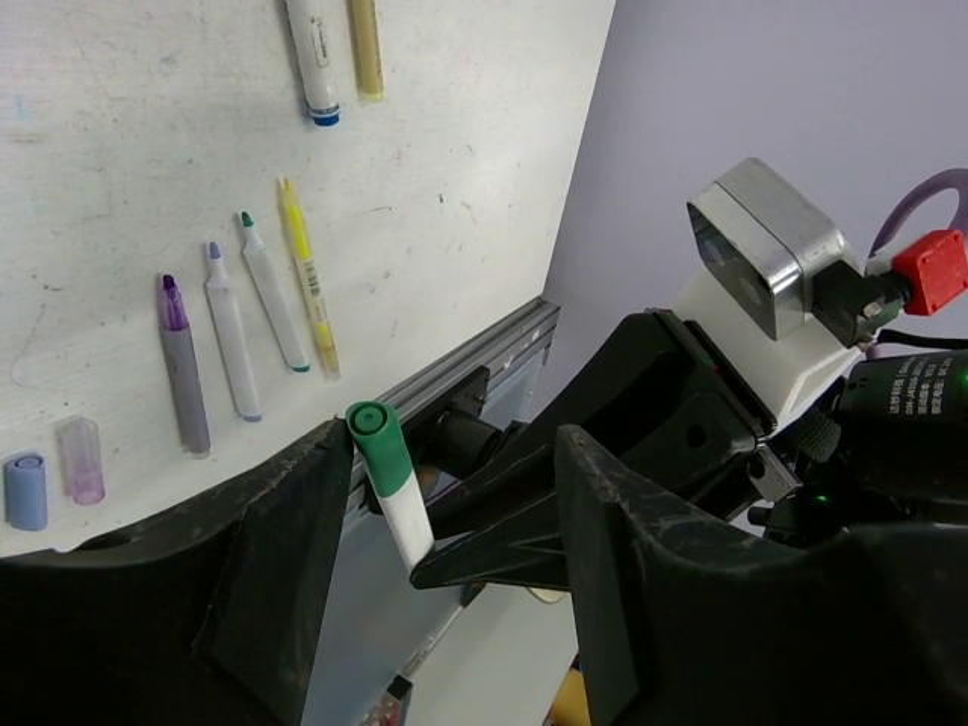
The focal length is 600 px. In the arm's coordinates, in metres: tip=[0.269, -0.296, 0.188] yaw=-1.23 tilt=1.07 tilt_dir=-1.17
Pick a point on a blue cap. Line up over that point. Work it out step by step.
Blue cap: pixel (24, 472)
Going straight down, the gripper lands at: (32, 242)
Gap right in the image ≈ -0.051 m
Gap up in the image ≈ -0.074 m
Image right, in the arm's axes = (cos(yaw), sin(yaw)) = (cos(-1.23), sin(-1.23)) = (0.334, -0.942)
Image up, in the arm's axes = (-sin(yaw), cos(yaw)) = (0.942, 0.334)
Move = gap right × image right + gap up × image up = -0.051 × (0.334, -0.942) + (-0.074) × (0.942, 0.334) = (-0.087, 0.023) m
Target = tip + move = (0.269, -0.296) + (-0.087, 0.023) = (0.182, -0.273) m
Length of the move = √((-0.087)² + 0.023²) = 0.090 m
Lined up before the move (within 0.02 m)? 0.090 ≥ 0.02, so no
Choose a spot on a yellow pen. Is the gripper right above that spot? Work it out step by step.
Yellow pen: pixel (294, 223)
Going straight down, the gripper lands at: (32, 242)
Gap right in the image ≈ 0.111 m
Gap up in the image ≈ -0.053 m, ignoring height (the point only appears above the landing spot because of the viewpoint)
Image right, in the arm's axes = (cos(yaw), sin(yaw)) = (cos(-1.23), sin(-1.23)) = (0.334, -0.942)
Image up, in the arm's axes = (-sin(yaw), cos(yaw)) = (0.942, 0.334)
Move = gap right × image right + gap up × image up = 0.111 × (0.334, -0.942) + (-0.053) × (0.942, 0.334) = (-0.013, -0.122) m
Target = tip + move = (0.269, -0.296) + (-0.013, -0.122) = (0.256, -0.418) m
Length of the move = √((-0.013)² + (-0.122)²) = 0.123 m
Lined up (within 0.02 m)? 0.123 ≥ 0.02, so no
